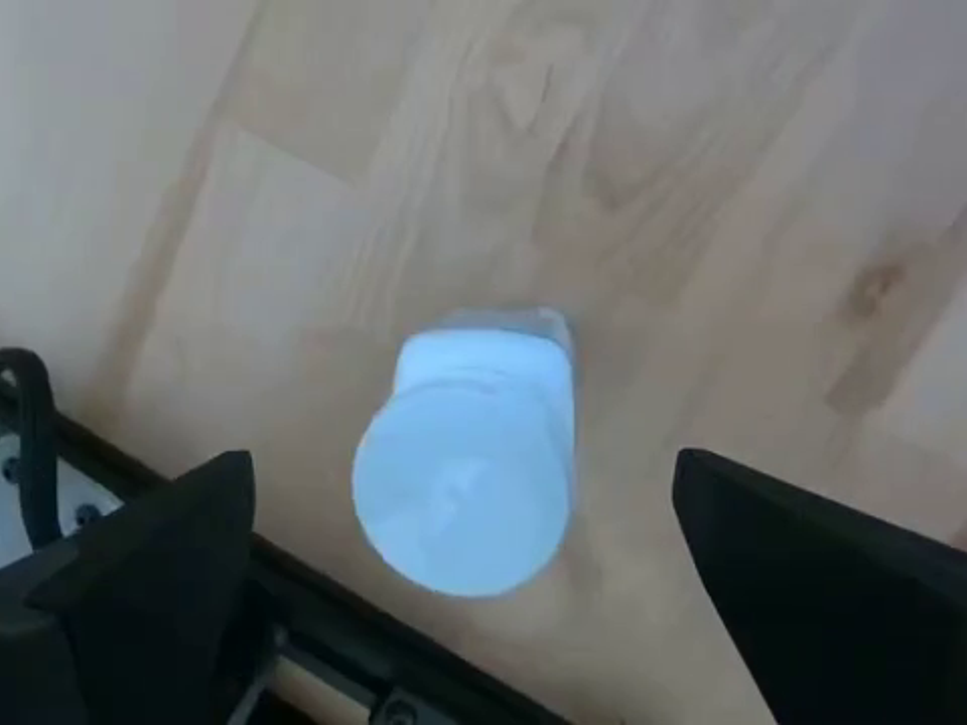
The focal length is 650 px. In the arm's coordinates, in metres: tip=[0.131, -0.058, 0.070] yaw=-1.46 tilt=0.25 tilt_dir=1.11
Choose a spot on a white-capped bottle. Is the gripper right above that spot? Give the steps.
White-capped bottle: at (468, 468)
Spot straight below the gripper: (469, 481)
Error right in the image ≈ 0.000 m
Error up in the image ≈ 0.002 m
Image right, in the arm's axes = (cos(yaw), sin(yaw)) = (cos(-1.46), sin(-1.46)) = (0.111, -0.994)
Image up, in the arm's axes = (-sin(yaw), cos(yaw)) = (0.994, 0.111)
Move = error right * image right + error up * image up = 0.000 * (0.111, -0.994) + 0.002 * (0.994, 0.111) = (0.002, 0.000) m
Goal = tip + move = (0.131, -0.058) + (0.002, 0.000) = (0.133, -0.058) m
Distance to move = sqrt(0.002^2 + 0.000^2) = 0.002 m
Lined up (within 0.02 m)? 0.002 < 0.02, so yes
